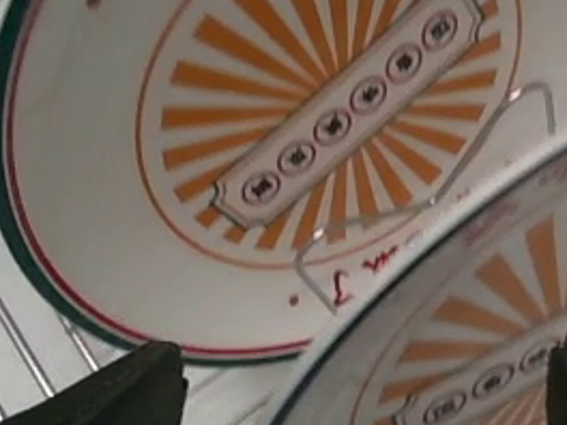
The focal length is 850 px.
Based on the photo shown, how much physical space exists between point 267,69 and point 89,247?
0.195 feet

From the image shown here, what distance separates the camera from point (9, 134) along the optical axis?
17.2 centimetres

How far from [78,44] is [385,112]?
0.092 metres

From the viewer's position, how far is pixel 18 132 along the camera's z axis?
174mm

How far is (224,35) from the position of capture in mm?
196

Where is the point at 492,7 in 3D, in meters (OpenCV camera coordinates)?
(0.056, -0.055, 0.225)

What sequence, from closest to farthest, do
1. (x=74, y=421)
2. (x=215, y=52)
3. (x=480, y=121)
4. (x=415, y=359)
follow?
(x=74, y=421), (x=415, y=359), (x=215, y=52), (x=480, y=121)

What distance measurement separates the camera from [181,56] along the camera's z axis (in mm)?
192

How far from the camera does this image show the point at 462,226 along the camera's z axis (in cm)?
13.4

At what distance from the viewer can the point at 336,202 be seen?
0.247 meters

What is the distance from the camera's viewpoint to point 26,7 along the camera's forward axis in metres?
0.159

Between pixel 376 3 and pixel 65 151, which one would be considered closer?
pixel 65 151

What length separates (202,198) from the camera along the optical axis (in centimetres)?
22.1

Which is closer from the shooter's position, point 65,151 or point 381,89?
point 65,151

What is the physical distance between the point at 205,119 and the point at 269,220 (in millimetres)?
42

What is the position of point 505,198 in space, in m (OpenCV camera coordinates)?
(0.036, -0.002, 0.133)

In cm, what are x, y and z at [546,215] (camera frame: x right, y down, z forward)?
(4.9, 0.1, 15.3)

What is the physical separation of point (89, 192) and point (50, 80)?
0.031 m

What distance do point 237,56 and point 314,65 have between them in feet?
0.074

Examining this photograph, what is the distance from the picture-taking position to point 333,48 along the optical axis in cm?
21.3

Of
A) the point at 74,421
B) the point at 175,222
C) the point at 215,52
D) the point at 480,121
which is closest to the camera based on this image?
the point at 74,421

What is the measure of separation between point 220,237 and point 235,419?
9.6 cm

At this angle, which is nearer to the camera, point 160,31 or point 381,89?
point 160,31
